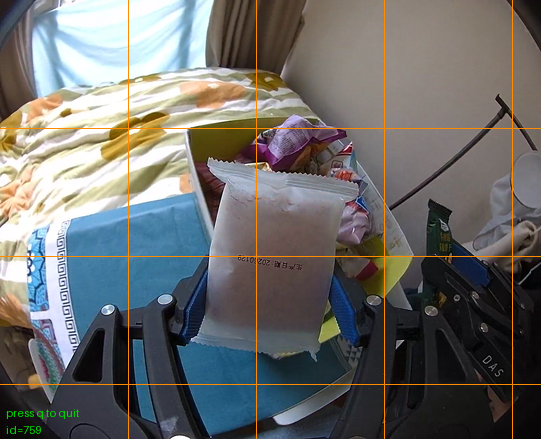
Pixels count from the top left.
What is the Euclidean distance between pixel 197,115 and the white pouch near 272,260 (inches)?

32.1

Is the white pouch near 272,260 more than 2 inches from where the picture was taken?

yes

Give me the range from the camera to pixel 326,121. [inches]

41.4

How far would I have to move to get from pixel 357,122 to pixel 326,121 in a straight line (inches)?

8.4

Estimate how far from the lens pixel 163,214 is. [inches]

13.3

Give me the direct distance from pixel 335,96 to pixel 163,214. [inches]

39.6

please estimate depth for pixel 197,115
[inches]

29.2

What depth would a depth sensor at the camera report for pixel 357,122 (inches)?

34.5

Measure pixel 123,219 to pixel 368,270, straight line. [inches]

16.4

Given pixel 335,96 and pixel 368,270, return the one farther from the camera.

pixel 335,96

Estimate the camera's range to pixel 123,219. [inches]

12.1

